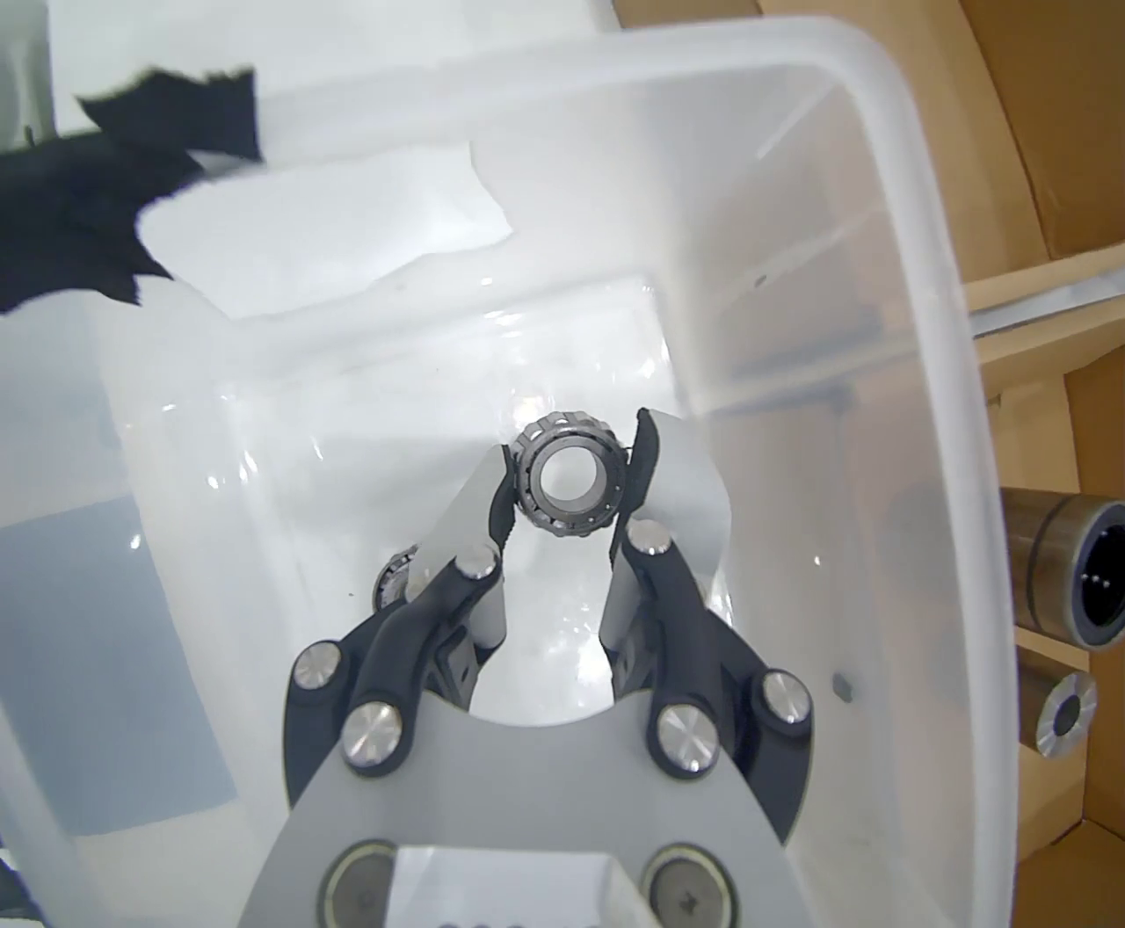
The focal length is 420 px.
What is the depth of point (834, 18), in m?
0.168
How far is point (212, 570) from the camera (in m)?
0.149
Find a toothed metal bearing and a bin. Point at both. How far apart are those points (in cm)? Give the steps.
Toothed metal bearing: pixel (552, 433), depth ≈ 11.6 cm
Bin: pixel (728, 242), depth ≈ 12.4 cm
Difference in the image plane ≈ 7.9 cm
Depth difference = 12.4 - 11.6 = 0.8 cm
Total distance = √(difference in the image plane² + depth difference²) = √(7.9² + 0.8²) = 7.9 cm
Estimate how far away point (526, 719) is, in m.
0.164
